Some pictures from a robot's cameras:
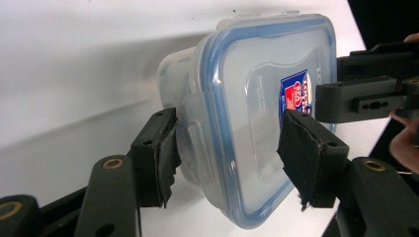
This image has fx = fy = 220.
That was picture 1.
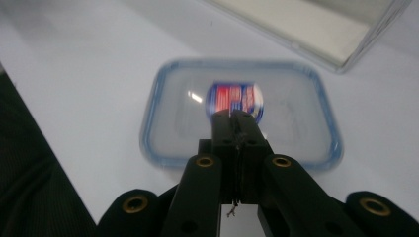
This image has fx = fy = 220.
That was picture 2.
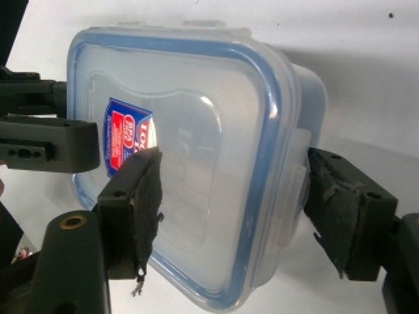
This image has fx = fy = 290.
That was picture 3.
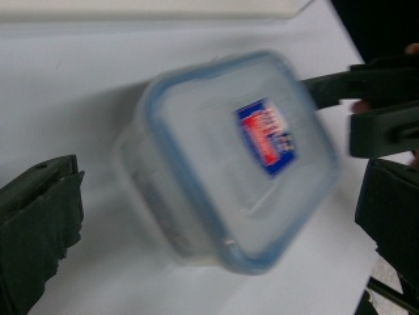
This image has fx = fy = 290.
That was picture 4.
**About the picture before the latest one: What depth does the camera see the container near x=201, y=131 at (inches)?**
approximately 3.3 inches

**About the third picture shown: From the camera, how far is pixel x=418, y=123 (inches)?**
approximately 4.3 inches

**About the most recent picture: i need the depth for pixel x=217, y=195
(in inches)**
approximately 4.6 inches

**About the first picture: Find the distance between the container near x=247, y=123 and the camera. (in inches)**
approximately 3.7 inches

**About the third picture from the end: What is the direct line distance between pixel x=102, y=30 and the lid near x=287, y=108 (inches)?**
approximately 10.1 inches

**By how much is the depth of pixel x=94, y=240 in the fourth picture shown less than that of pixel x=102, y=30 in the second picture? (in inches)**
6.3 inches

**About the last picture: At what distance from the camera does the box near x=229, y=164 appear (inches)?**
approximately 5.0 inches

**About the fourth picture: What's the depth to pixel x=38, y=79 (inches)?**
approximately 5.2 inches

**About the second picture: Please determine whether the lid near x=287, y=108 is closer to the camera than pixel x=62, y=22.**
yes

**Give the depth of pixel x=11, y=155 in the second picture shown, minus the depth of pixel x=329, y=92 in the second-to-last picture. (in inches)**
4.2 inches

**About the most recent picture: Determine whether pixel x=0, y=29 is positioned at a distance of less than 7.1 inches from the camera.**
yes

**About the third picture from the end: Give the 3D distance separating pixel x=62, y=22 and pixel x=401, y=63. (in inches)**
approximately 16.8 inches

